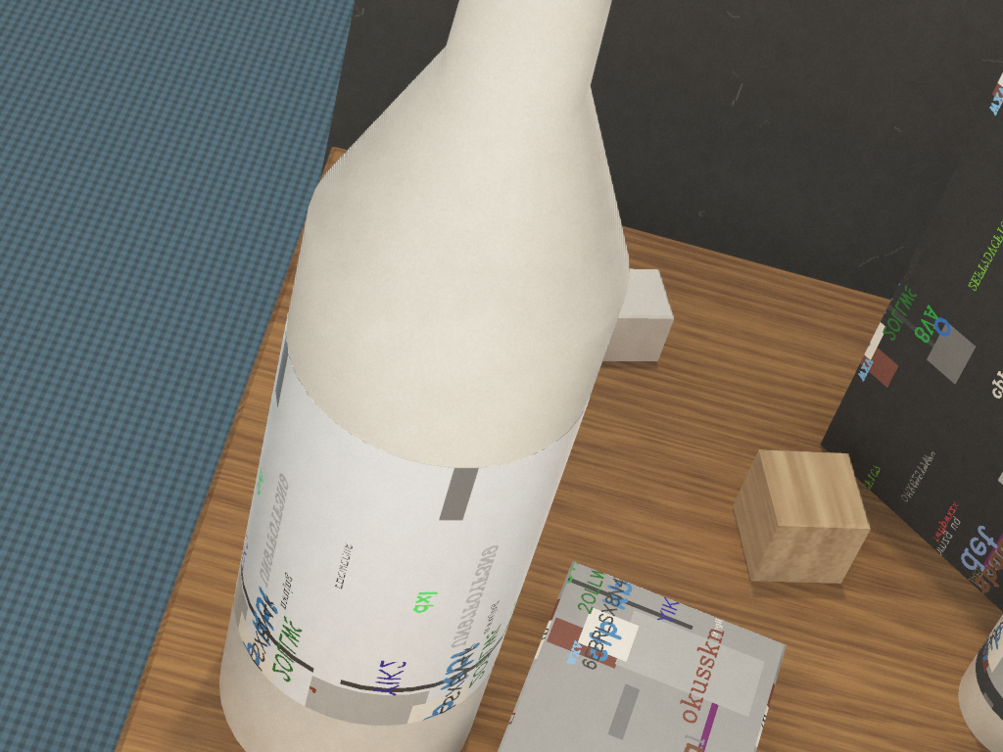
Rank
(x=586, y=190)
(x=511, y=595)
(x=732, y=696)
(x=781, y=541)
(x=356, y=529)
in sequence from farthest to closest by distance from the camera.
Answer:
1. (x=781, y=541)
2. (x=732, y=696)
3. (x=511, y=595)
4. (x=356, y=529)
5. (x=586, y=190)

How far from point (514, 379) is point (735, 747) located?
187 millimetres

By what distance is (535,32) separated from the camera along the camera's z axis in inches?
16.50

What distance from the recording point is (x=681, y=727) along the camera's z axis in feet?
1.981

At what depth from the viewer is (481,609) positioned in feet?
1.759

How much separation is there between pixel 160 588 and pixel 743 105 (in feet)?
2.559

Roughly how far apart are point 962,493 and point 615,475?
11.3 centimetres

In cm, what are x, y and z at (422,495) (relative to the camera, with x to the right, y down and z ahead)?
(-1.9, 2.8, 49.1)

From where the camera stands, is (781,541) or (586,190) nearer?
(586,190)

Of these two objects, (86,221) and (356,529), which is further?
(86,221)

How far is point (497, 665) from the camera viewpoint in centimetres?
63.3

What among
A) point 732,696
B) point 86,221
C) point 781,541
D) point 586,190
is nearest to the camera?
point 586,190

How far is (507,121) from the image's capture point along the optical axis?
17.12 inches

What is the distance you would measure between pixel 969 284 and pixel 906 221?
0.216 m

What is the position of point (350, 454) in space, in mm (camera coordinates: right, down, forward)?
(-35, 18, 488)

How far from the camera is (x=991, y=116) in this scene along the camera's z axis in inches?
24.05

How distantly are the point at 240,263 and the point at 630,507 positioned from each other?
1.067m

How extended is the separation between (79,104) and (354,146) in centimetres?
138.1

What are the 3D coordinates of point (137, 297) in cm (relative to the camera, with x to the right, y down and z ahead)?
(-29.0, -6.3, 166.5)

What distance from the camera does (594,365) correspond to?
484 millimetres

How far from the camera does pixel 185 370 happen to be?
1623mm

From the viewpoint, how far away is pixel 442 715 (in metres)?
0.571
